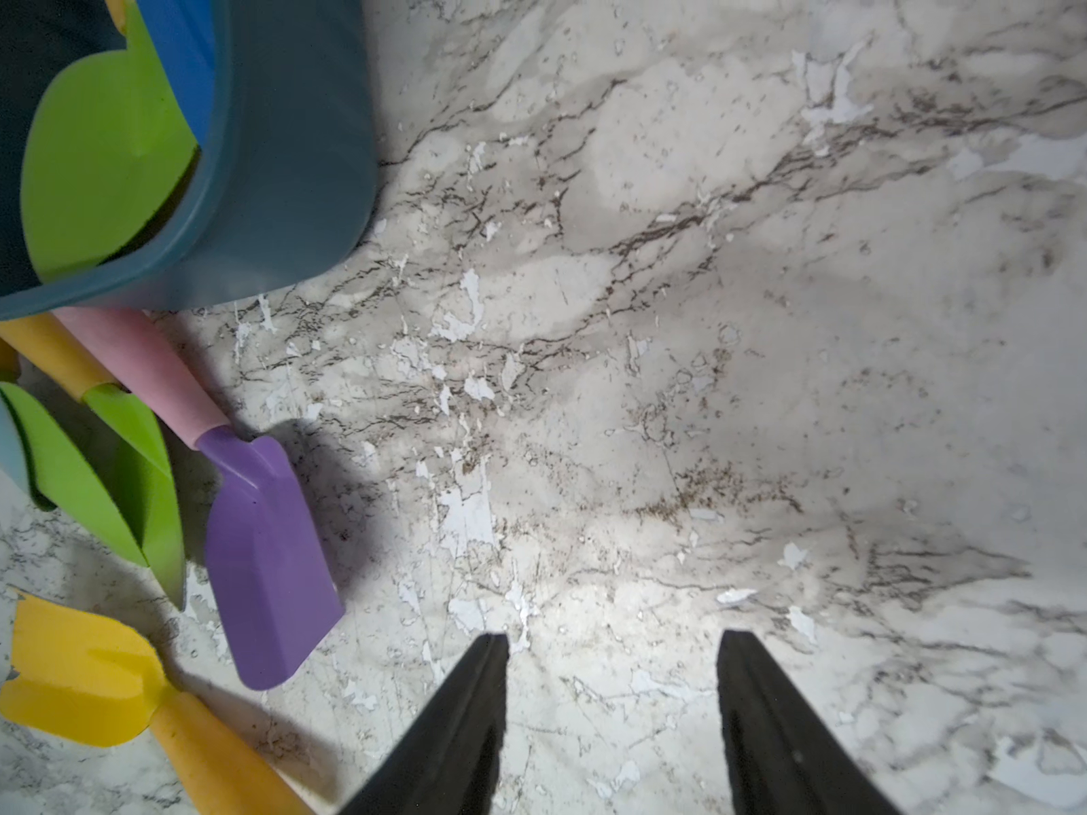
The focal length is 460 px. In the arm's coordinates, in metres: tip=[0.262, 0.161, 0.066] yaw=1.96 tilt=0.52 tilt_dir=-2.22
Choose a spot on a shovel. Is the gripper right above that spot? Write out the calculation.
Shovel: at (89, 691)
Going straight down, the gripper lands at: (655, 562)
Offset right in the image: about -0.293 m
Offset up in the image: about -0.093 m
Image right, in the arm's axes = (cos(yaw), sin(yaw)) = (cos(1.96), sin(1.96)) = (-0.379, 0.925)
Image up, in the arm's axes = (-sin(yaw), cos(yaw)) = (-0.925, -0.379)
Move = offset right * image right + offset up * image up = -0.293 * (-0.379, 0.925) + (-0.093) * (-0.925, -0.379) = (0.197, -0.236) m
Goal = tip + move = (0.262, 0.161) + (0.197, -0.236) = (0.459, -0.075) m
Distance to move = sqrt(0.197^2 + (-0.236)^2) = 0.307 m
Lined up (within 0.02 m)? 0.307 >= 0.02, so no
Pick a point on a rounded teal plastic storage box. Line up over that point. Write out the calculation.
Rounded teal plastic storage box: at (274, 210)
Going straight down, the gripper lands at: (655, 562)
Offset right in the image: about -0.108 m
Offset up in the image: about 0.104 m
Image right, in the arm's axes = (cos(yaw), sin(yaw)) = (cos(1.96), sin(1.96)) = (-0.379, 0.925)
Image up, in the arm's axes = (-sin(yaw), cos(yaw)) = (-0.925, -0.379)
Move = offset right * image right + offset up * image up = -0.108 * (-0.379, 0.925) + 0.104 * (-0.925, -0.379) = (-0.055, -0.139) m
Goal = tip + move = (0.262, 0.161) + (-0.055, -0.139) = (0.207, 0.022) m
Distance to move = sqrt((-0.055)^2 + (-0.139)^2) = 0.149 m
Already lined up (within 0.02 m)? 0.149 >= 0.02, so no
